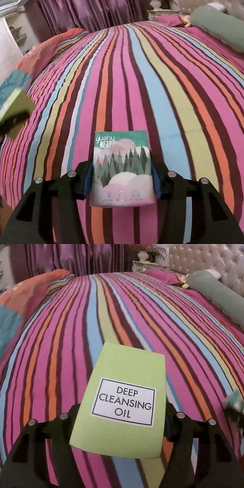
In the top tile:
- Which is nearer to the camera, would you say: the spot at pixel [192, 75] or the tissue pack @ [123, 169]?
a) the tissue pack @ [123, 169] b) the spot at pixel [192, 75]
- a)
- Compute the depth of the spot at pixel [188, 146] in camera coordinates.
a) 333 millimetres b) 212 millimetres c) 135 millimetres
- c)
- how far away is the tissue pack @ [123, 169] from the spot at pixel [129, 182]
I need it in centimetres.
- 1.3 centimetres
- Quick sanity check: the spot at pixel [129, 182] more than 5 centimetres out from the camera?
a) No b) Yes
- b)
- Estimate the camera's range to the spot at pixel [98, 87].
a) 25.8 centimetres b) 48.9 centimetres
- a)
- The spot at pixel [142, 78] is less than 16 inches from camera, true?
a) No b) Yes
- b)
